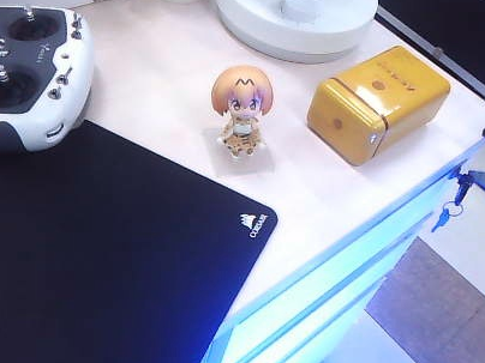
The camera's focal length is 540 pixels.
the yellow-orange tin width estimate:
8.7 cm
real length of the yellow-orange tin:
14.5 cm
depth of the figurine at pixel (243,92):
47.1 cm
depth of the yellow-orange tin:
53.4 cm
